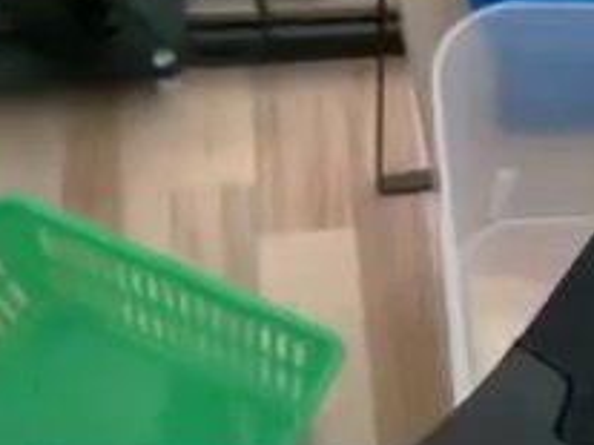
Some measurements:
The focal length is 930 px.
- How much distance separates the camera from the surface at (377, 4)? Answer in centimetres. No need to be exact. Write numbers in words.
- Fifty-two centimetres
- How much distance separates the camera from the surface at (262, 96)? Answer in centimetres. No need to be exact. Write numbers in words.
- Fifty centimetres
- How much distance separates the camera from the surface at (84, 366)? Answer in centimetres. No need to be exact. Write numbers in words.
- Forty-three centimetres
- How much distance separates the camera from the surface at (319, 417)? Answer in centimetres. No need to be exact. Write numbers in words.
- Forty-one centimetres
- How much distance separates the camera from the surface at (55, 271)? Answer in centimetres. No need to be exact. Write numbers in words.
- Forty-three centimetres
